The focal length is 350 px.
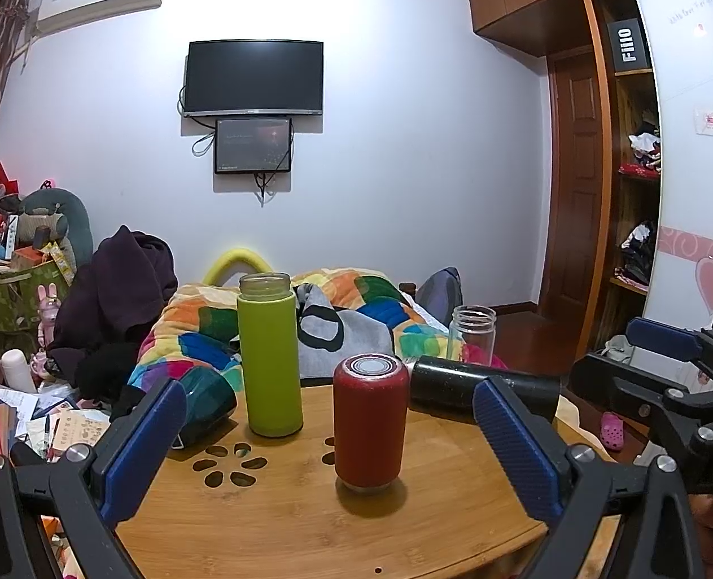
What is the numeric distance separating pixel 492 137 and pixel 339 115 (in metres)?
1.091

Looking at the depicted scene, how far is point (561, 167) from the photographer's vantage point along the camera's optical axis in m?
2.142

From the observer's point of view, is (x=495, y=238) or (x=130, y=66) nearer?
(x=130, y=66)

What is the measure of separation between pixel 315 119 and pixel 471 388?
5.705 ft

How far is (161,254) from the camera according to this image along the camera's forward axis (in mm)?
1018

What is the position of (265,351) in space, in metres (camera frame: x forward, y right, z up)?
(0.341, -0.092, -0.063)

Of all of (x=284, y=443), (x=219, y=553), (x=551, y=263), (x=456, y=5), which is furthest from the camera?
(x=551, y=263)

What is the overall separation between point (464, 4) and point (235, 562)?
9.361 ft

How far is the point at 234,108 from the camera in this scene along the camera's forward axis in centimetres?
152.7

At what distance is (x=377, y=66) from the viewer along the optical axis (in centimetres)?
173.7

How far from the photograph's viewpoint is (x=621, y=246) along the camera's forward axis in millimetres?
1307

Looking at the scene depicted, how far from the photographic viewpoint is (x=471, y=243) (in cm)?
227.1

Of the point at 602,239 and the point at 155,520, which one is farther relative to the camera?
the point at 602,239

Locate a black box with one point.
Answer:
[629, 44]

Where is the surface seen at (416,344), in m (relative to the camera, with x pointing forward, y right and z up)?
(0.796, 0.140, -0.128)

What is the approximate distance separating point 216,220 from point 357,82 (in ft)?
3.675

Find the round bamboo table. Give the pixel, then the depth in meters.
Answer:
(309, 526), 0.241 meters

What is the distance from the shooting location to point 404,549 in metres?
0.216

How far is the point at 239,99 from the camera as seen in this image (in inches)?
59.81
